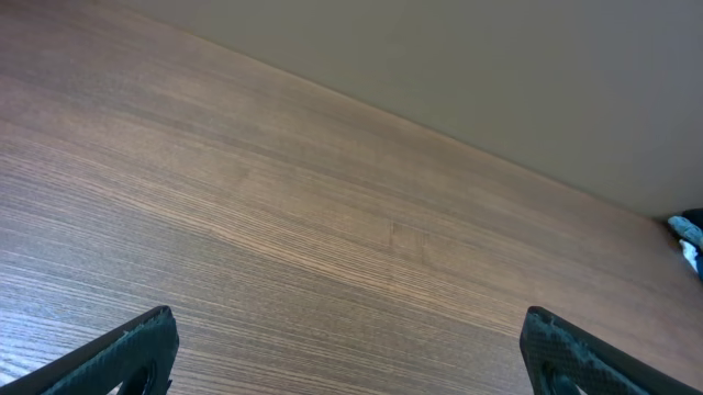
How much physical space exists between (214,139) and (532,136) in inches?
20.42

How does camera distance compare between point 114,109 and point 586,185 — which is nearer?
point 114,109

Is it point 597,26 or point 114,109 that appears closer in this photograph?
point 114,109

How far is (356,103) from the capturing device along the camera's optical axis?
599mm

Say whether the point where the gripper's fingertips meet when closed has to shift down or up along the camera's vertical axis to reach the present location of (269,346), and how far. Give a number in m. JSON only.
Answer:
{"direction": "down", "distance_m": 0.068}

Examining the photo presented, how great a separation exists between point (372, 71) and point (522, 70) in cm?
23.2

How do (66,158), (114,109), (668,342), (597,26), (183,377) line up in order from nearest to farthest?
(183,377)
(66,158)
(114,109)
(668,342)
(597,26)

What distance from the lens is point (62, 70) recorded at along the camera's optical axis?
38.5 centimetres

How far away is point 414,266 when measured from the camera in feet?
1.17

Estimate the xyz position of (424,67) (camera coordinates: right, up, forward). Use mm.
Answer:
(114, 207, 563)

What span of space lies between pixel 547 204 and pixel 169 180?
0.54m

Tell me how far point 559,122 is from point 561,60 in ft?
0.35

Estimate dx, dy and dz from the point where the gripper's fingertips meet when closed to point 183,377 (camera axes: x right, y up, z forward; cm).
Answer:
(-10.0, -7.4, 11.6)

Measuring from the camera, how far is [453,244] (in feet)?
1.33

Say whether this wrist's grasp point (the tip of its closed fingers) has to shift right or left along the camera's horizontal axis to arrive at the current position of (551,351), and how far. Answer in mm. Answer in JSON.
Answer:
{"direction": "right", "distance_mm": 47}

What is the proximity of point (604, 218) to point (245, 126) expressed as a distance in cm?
61.1

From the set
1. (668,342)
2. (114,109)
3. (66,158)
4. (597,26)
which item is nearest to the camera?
(66,158)

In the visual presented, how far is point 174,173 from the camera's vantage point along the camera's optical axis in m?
0.33

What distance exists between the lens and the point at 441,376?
273 millimetres

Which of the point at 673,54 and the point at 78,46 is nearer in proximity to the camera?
the point at 78,46

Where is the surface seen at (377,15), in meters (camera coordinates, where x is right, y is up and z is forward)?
(0.037, 0.269, 0.523)

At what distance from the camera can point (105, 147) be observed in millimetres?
325

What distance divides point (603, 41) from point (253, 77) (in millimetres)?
514

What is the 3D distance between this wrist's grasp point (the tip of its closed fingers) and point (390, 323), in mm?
213

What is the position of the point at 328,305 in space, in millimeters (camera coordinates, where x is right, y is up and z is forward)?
(-19, -86, 285)

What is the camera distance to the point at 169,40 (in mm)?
530

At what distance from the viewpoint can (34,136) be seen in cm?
30.5
